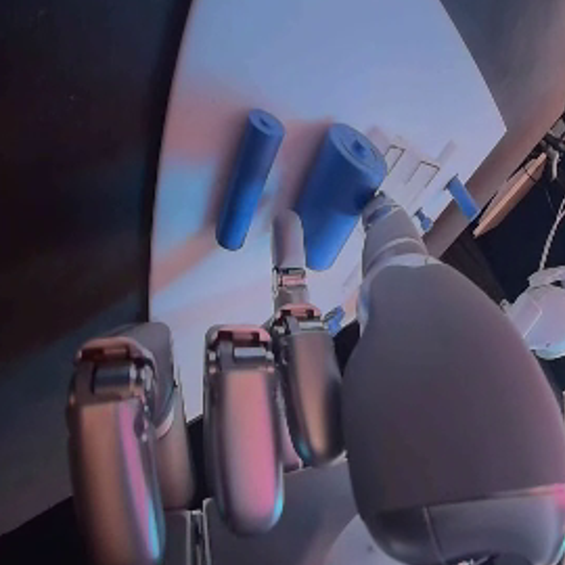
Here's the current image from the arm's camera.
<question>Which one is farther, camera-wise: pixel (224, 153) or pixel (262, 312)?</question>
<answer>Pixel (262, 312)</answer>
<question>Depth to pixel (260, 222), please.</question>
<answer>Roughly 15.1 centimeters</answer>
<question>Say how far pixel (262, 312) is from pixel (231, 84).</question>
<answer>Roughly 16.1 centimeters</answer>
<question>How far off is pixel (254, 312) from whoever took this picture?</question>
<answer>Roughly 22.4 centimeters</answer>
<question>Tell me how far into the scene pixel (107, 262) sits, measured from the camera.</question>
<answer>Roughly 11.0 centimeters</answer>
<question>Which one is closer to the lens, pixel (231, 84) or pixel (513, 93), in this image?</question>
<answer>Pixel (231, 84)</answer>
